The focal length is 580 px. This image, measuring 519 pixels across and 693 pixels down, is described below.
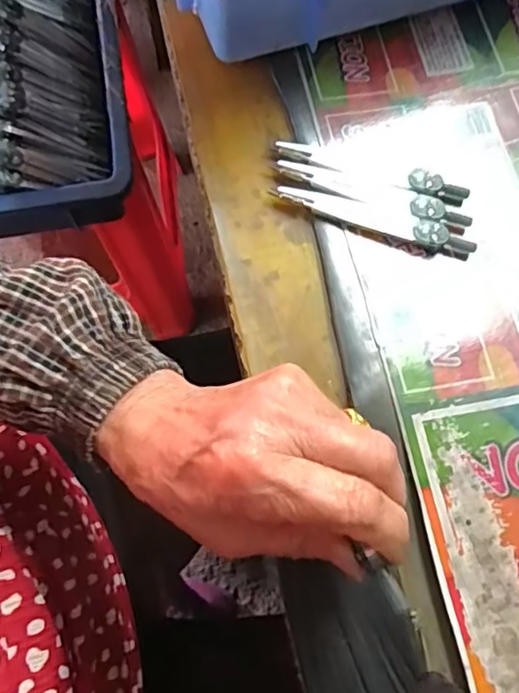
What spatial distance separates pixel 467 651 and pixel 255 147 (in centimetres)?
27.3

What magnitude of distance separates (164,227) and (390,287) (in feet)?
1.98

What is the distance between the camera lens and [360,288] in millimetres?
308

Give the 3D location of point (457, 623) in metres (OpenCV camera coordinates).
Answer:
(0.086, 0.121, 0.266)

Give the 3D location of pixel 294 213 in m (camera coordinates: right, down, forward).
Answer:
(0.019, -0.074, 0.322)

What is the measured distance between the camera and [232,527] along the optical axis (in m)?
0.23

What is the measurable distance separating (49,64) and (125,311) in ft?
1.00

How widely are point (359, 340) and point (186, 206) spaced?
80.4cm

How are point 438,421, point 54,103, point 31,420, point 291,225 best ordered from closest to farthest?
1. point 31,420
2. point 438,421
3. point 291,225
4. point 54,103

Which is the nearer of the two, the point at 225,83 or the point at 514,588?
the point at 514,588

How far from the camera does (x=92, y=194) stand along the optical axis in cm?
43.2

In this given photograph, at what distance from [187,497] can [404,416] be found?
122 millimetres

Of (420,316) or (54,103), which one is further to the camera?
(54,103)

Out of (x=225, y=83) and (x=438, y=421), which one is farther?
(x=225, y=83)

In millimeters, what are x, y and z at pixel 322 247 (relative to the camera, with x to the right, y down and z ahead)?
(33, -54, 318)

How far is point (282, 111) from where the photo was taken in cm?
34.2

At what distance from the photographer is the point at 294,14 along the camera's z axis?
0.31 metres

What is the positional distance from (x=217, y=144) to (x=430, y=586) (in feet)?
0.84

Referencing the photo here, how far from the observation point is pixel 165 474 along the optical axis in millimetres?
226

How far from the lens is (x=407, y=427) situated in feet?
0.95

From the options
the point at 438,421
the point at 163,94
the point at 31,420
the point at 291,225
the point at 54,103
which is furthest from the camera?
the point at 163,94

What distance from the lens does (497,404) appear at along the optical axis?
297mm

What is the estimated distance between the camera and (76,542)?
35.1cm
